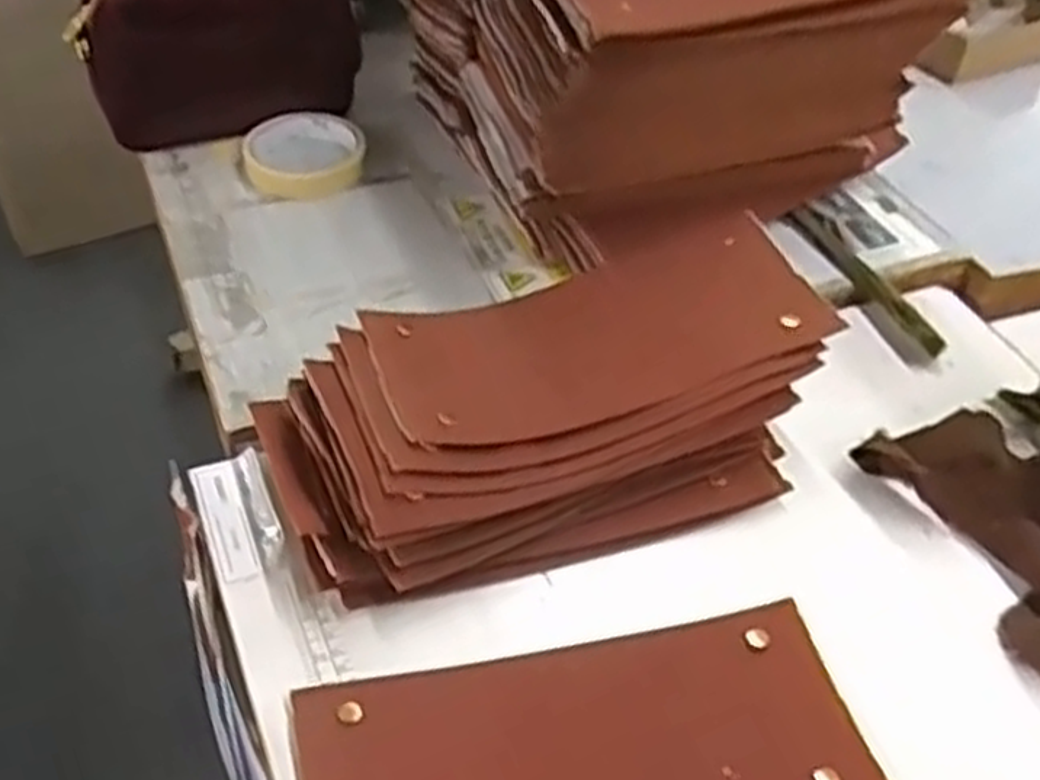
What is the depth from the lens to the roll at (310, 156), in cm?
83.1
